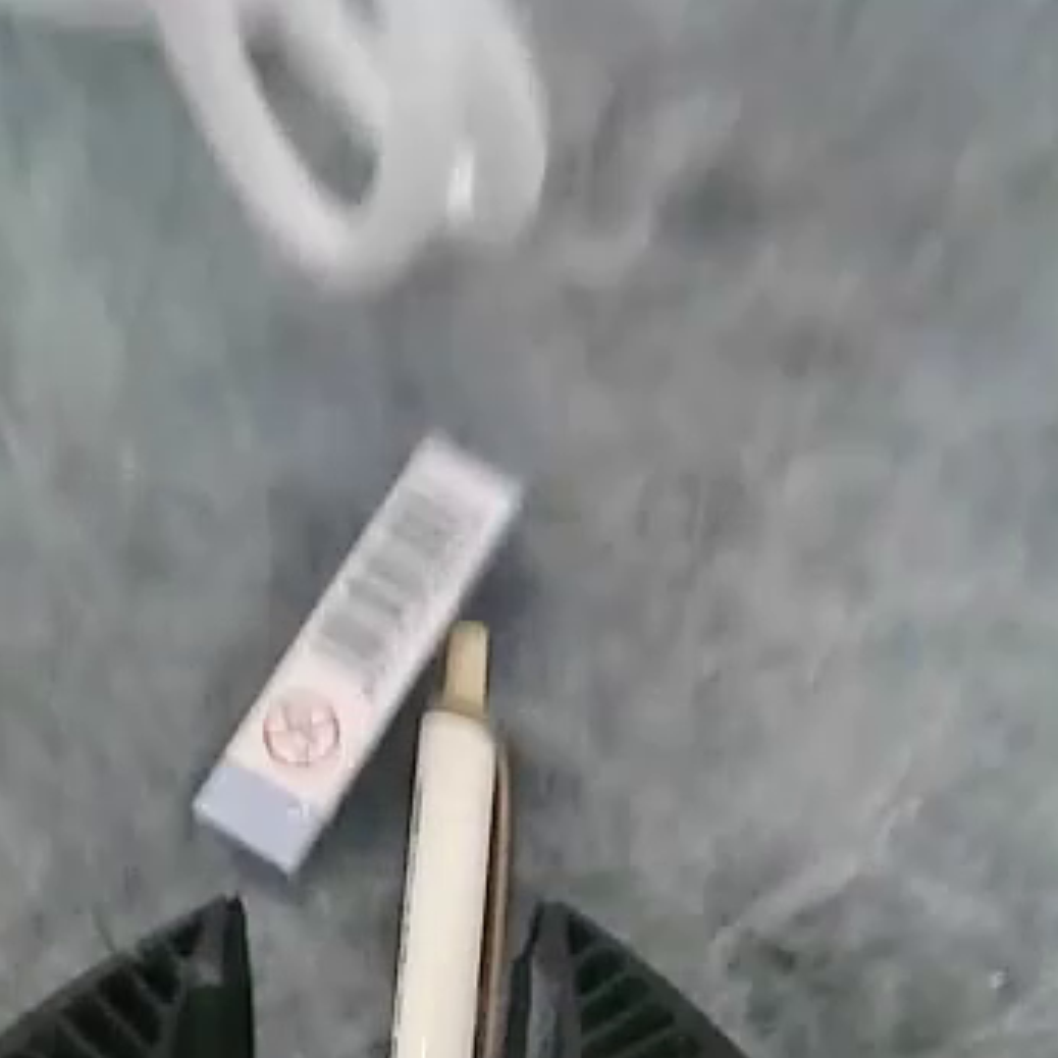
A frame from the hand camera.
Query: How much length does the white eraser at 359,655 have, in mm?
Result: It's 61 millimetres long.
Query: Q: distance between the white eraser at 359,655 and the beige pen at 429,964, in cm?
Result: Close to 4.1 centimetres.
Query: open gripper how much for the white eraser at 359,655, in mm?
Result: 17 millimetres or so.
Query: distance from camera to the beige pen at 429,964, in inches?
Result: 6.8 inches, roughly.
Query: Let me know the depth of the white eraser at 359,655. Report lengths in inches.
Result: The depth is 7.1 inches.
